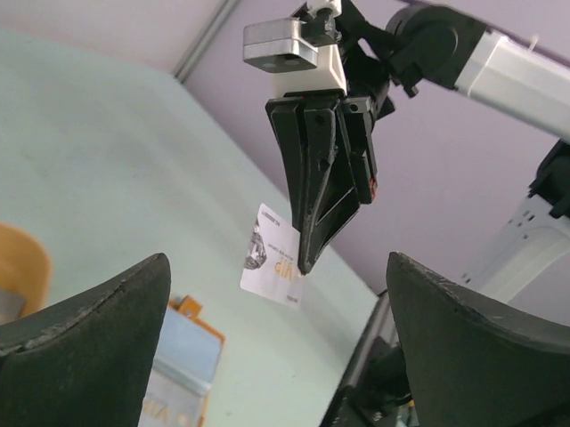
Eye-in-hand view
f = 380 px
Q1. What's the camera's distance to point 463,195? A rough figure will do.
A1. 0.77m

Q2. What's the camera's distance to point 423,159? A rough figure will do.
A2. 0.79m

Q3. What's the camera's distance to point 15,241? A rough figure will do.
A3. 0.29m

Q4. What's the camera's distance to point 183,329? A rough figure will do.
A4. 0.37m

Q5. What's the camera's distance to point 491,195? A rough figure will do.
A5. 0.75m

